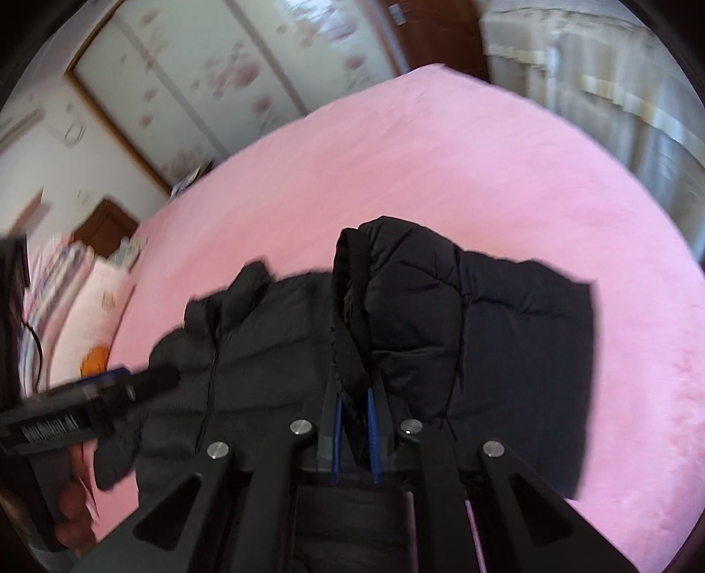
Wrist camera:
Which object has the greater depth, the point at (243, 154) or the point at (298, 230)? Reply in plain English.
Between the point at (243, 154) and the point at (298, 230), the one lying at greater depth is the point at (243, 154).
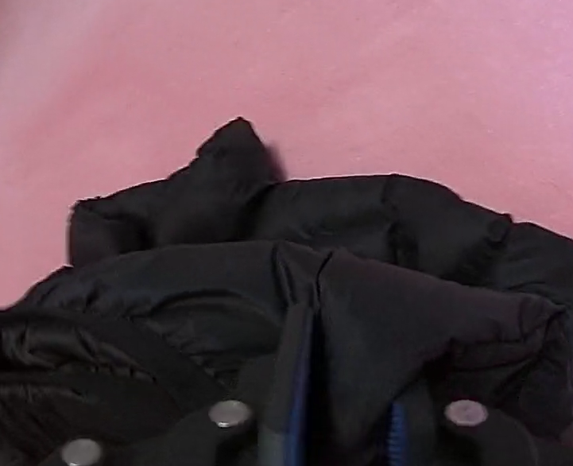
Which object has the greater depth, the point at (456, 180) or the point at (197, 53)? Reply in plain English.
Between the point at (456, 180) and the point at (197, 53), the one lying at greater depth is the point at (197, 53).
